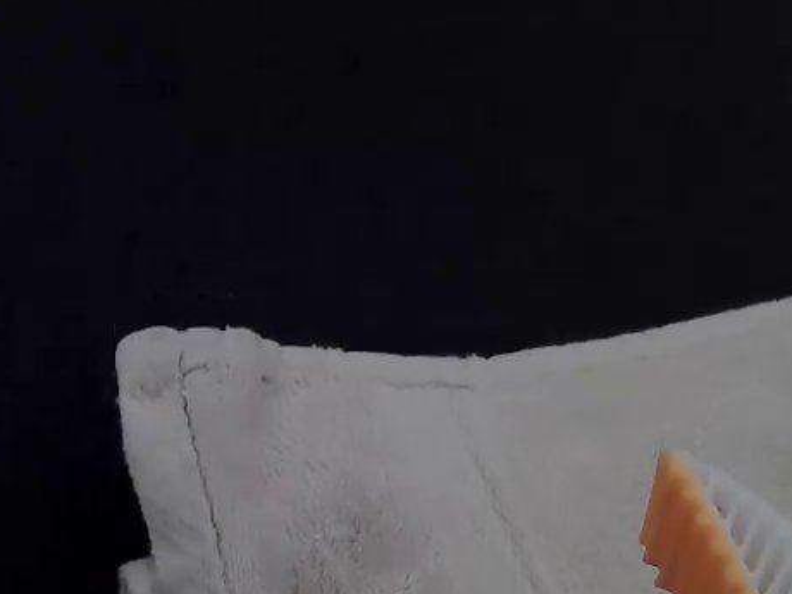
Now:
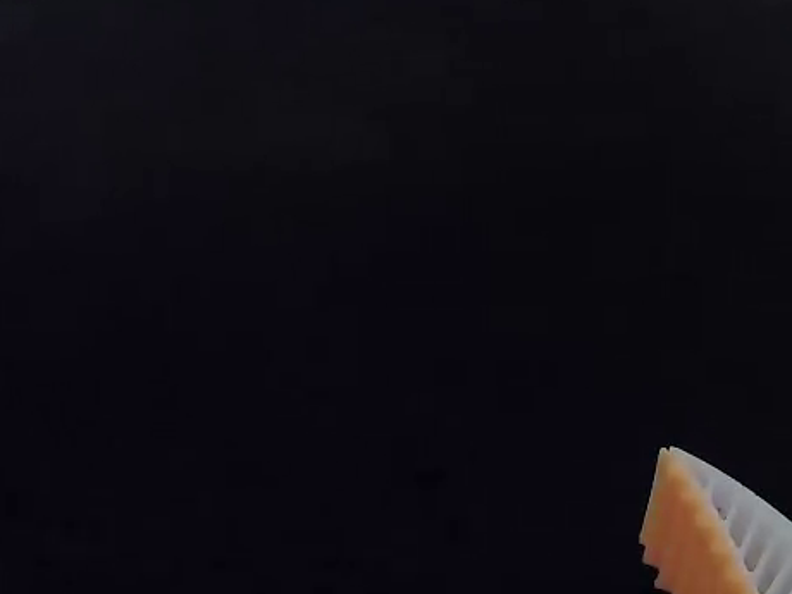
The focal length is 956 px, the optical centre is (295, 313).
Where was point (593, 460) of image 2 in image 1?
[367, 125]
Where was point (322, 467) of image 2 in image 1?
[16, 128]
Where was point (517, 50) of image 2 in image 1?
out of view
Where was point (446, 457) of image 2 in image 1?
[175, 114]
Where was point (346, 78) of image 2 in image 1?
out of view
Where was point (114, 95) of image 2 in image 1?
out of view
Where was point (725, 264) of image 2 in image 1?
out of view
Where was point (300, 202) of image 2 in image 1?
out of view
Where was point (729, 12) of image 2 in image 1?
out of view
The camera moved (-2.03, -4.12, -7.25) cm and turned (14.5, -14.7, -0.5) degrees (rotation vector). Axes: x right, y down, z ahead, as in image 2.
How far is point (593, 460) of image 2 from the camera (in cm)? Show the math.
Same point in image 1: (367, 125)
Lens distortion: too large to triangulate
Estimated depth ≈ 34.2 cm
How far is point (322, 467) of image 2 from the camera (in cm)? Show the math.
Same point in image 1: (16, 128)
Lens distortion: too large to triangulate
Estimated depth ≈ 34.2 cm
